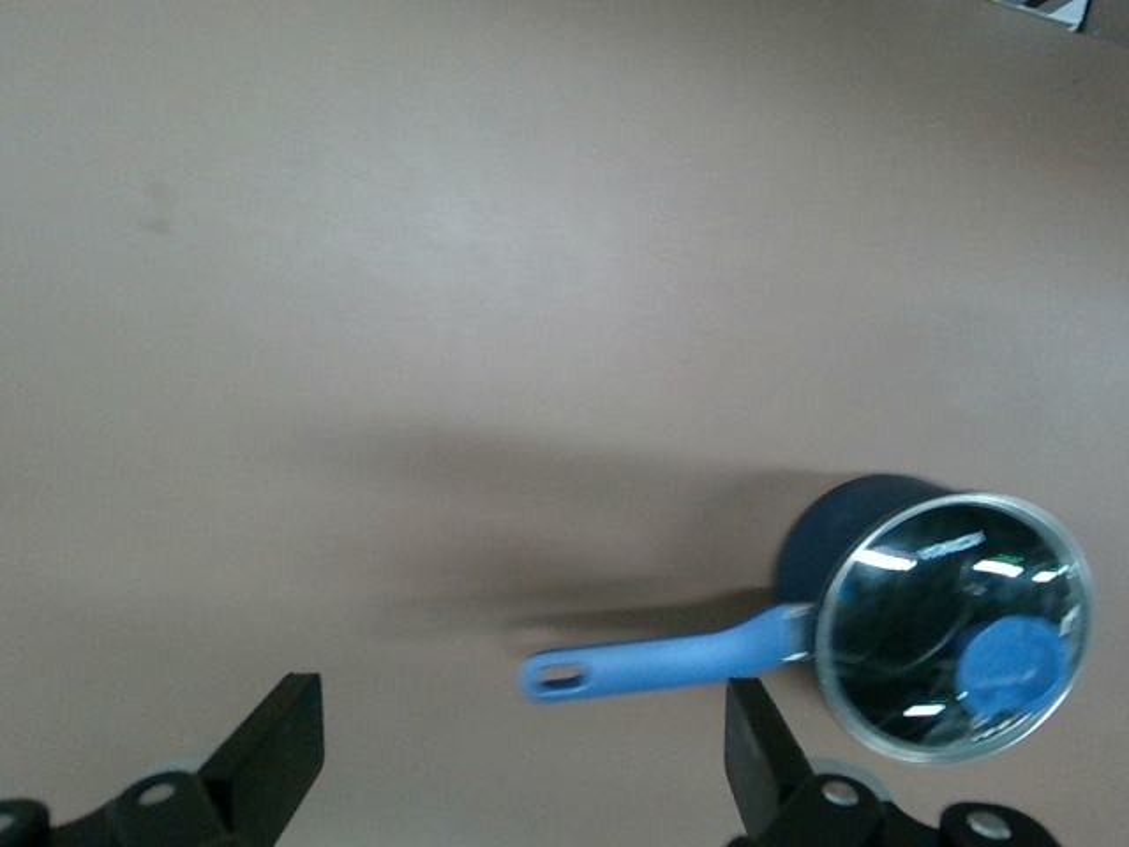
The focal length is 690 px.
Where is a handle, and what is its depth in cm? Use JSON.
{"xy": [664, 660], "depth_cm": 37.7}
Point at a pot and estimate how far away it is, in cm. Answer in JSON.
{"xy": [831, 539], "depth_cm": 43.5}
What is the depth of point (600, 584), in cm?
47.2
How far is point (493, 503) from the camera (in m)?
0.46
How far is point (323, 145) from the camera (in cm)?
41.4
